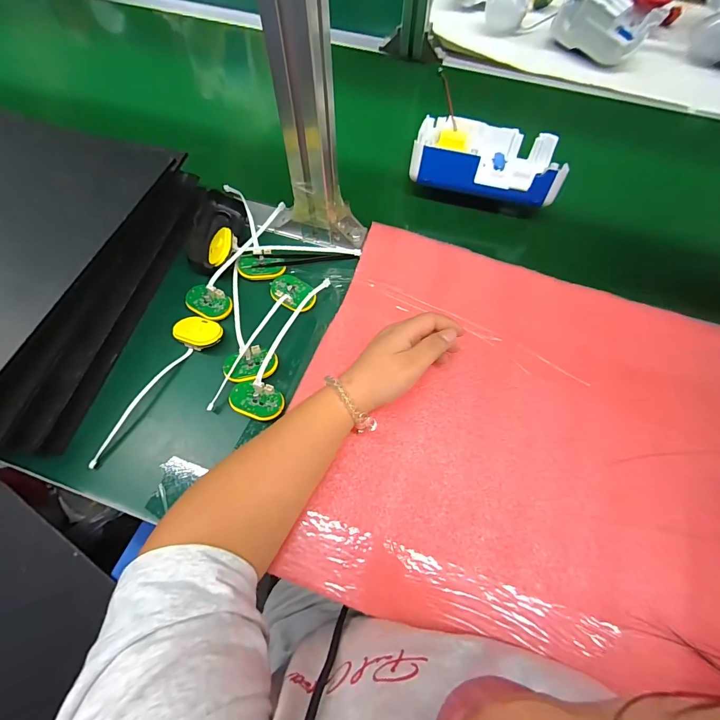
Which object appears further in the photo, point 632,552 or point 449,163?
point 449,163

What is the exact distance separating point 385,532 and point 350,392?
0.127m

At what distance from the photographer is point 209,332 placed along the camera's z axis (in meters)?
0.394

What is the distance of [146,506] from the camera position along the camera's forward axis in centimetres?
33.7

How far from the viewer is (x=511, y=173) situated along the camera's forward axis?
490mm

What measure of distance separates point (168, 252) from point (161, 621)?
14.71 inches

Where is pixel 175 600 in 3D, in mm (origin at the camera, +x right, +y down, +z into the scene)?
(-112, 147, 224)

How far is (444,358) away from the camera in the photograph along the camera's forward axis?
0.369m

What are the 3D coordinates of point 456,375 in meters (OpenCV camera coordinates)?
(0.100, 0.016, 0.381)

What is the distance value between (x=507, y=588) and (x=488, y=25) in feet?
2.965

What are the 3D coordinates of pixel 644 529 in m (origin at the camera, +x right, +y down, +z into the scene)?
(0.250, 0.149, 0.323)

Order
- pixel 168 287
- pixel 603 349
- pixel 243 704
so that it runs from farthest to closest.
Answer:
pixel 168 287 > pixel 603 349 > pixel 243 704

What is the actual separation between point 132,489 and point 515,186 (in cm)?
55.7

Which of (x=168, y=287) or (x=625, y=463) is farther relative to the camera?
(x=168, y=287)

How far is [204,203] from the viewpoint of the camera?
1.498ft

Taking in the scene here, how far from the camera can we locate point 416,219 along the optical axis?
2.000 ft

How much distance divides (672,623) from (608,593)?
4.8cm

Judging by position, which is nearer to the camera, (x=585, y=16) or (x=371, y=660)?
(x=371, y=660)

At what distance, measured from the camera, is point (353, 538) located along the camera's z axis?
12.53 inches

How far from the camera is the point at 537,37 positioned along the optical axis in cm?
67.8

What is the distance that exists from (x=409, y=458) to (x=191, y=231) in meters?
0.368

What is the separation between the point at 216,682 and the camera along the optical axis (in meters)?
0.195

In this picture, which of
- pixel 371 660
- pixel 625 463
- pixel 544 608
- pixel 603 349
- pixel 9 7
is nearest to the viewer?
pixel 371 660
